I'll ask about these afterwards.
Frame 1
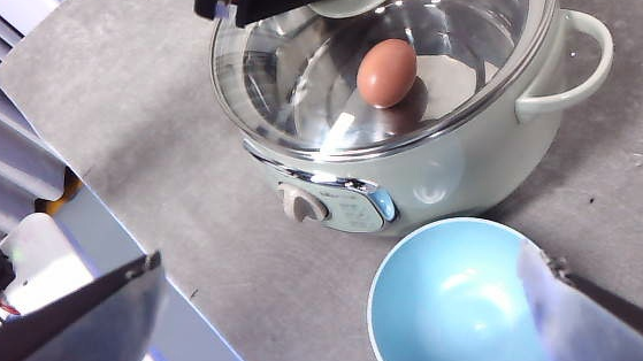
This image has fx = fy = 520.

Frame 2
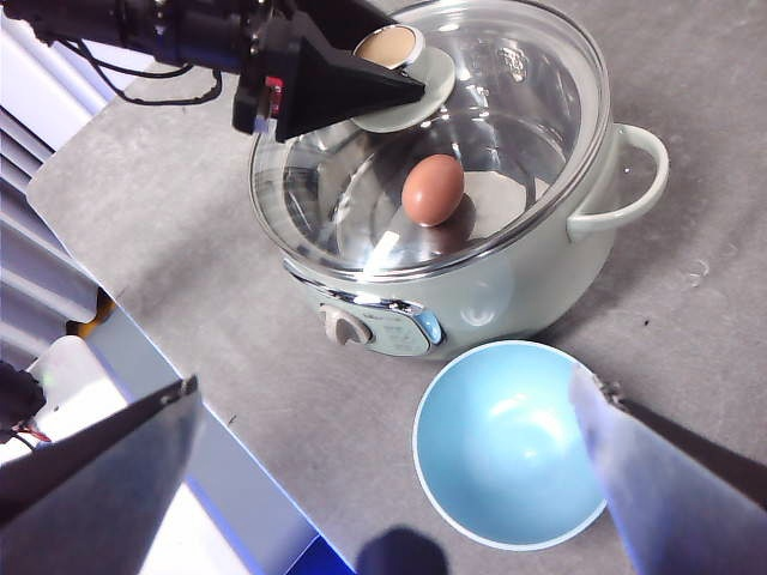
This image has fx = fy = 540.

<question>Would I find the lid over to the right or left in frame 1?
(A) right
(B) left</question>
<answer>(A)</answer>
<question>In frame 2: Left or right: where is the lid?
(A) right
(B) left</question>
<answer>(A)</answer>
